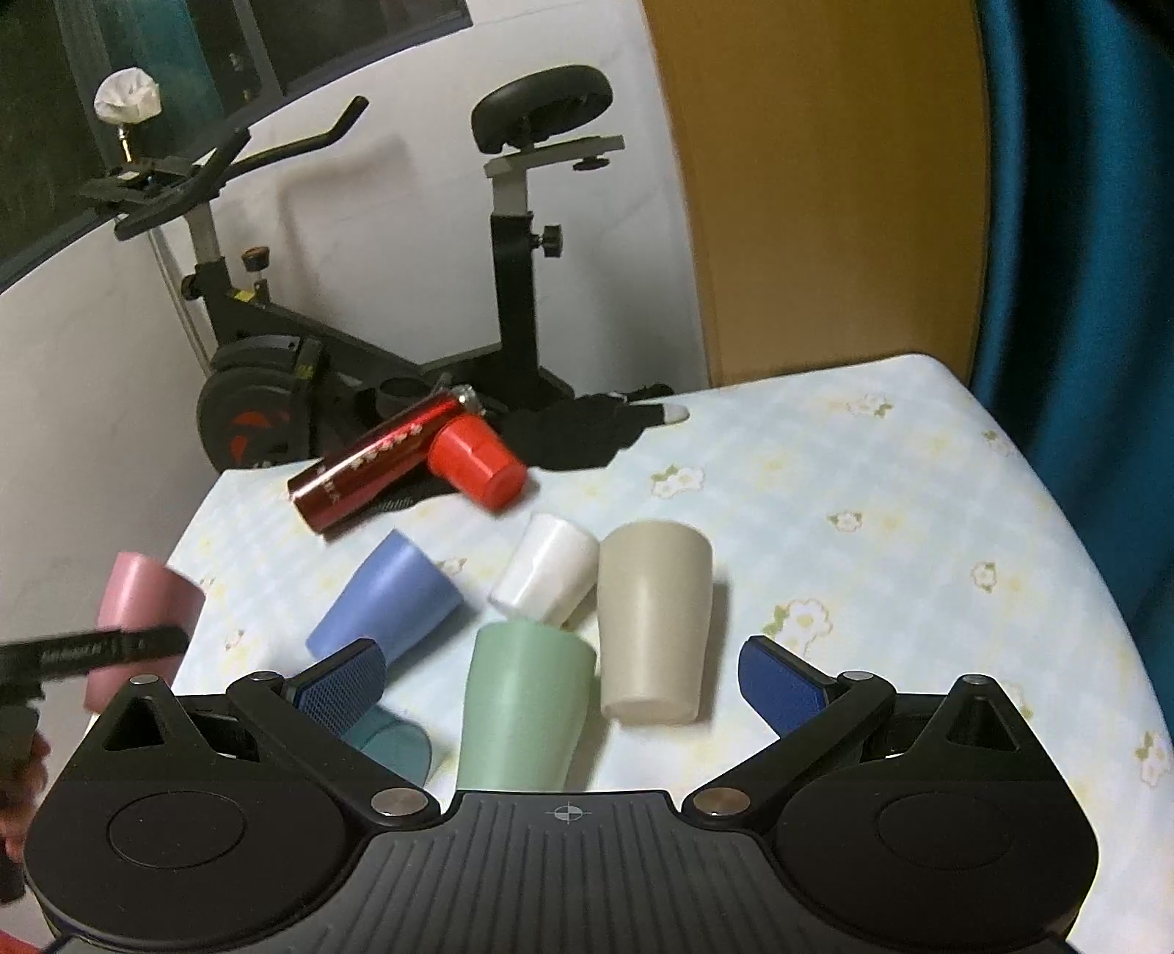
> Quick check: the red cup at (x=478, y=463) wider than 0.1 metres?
no
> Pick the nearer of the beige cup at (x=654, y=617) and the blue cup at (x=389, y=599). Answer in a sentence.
Of the blue cup at (x=389, y=599) and the beige cup at (x=654, y=617), the one nearer the lens is the beige cup.
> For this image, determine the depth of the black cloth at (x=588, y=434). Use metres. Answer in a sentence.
Seen from the camera, the black cloth at (x=588, y=434) lies at a depth of 0.518 metres.
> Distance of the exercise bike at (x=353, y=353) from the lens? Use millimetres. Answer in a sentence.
In camera coordinates, the exercise bike at (x=353, y=353) has a depth of 874 millimetres.
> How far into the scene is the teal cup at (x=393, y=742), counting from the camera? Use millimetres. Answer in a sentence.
Relative to the camera, the teal cup at (x=393, y=742) sits at a depth of 303 millimetres.
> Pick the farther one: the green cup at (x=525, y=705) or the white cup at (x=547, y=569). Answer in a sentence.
Of the two, the green cup at (x=525, y=705) and the white cup at (x=547, y=569), the farther is the white cup.
